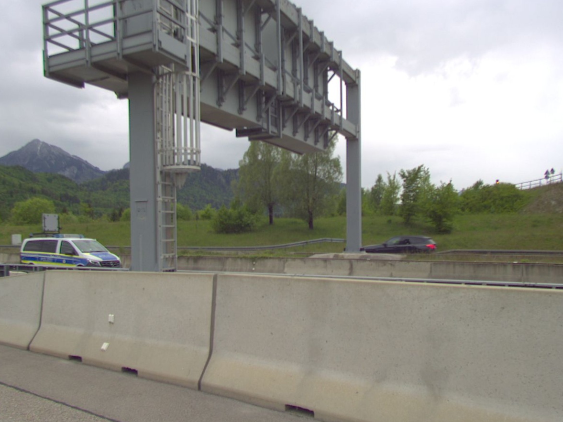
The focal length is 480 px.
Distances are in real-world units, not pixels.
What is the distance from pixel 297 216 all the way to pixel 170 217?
140ft

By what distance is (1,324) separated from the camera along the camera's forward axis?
7438mm

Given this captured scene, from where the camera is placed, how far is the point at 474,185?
63394mm

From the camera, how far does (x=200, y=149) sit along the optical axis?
9.31m

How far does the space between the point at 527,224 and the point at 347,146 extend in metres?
36.9

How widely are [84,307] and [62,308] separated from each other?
0.58m

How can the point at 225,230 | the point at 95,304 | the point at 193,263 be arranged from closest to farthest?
the point at 95,304 → the point at 193,263 → the point at 225,230

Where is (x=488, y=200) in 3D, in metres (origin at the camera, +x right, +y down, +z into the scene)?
(25.31, -1.16, 59.68)

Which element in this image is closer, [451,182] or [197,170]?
[197,170]

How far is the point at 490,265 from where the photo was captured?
65.3ft

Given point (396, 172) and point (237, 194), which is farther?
point (237, 194)

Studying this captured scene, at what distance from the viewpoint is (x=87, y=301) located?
20.3 ft

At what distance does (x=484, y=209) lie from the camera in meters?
59.1

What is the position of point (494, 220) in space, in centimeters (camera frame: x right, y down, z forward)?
(2348, 104, 5353)

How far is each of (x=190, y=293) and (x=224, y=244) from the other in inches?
1757

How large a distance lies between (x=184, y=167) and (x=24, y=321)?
3747mm

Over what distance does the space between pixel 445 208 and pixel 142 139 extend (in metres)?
44.3

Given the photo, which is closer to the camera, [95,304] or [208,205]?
[95,304]

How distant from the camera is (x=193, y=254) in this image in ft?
91.0

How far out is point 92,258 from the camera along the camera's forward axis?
19796mm

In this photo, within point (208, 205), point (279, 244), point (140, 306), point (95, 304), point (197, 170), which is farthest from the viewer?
point (208, 205)

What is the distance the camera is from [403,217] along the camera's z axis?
173ft

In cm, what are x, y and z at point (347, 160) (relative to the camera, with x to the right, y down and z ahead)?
(319, -236, 2328)
